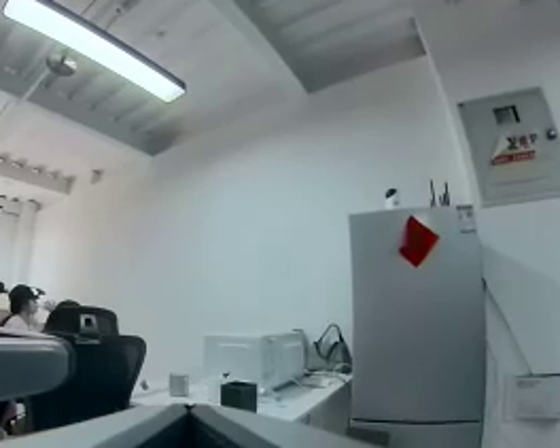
Question: Let me know the depth of the surface at (35, 177).
[1] 2.0m
[2] 5.7m
[3] 9.5m
[4] 3.4m
Answer: 4

Question: At what distance from the camera does the surface at (232, 187) appear?
[1] 0.8m
[2] 2.6m
[3] 1.7m
[4] 1.2m
Answer: 2

Question: What's the distance from my viewpoint to the surface at (141, 98)?
[1] 2.5m
[2] 5.5m
Answer: 1

Question: Where along the depth axis is the surface at (213, 393), counting from the camera?
[1] 2.3m
[2] 4.6m
[3] 1.2m
Answer: 3

Question: Depth to the surface at (54, 149), please.
[1] 3.0m
[2] 5.4m
[3] 9.5m
Answer: 1

Question: depth of the surface at (319, 128)
[1] 2.4m
[2] 1.2m
Answer: 1

Question: What distance is the surface at (35, 215) from the camera at?
[1] 4.3m
[2] 6.1m
Answer: 1

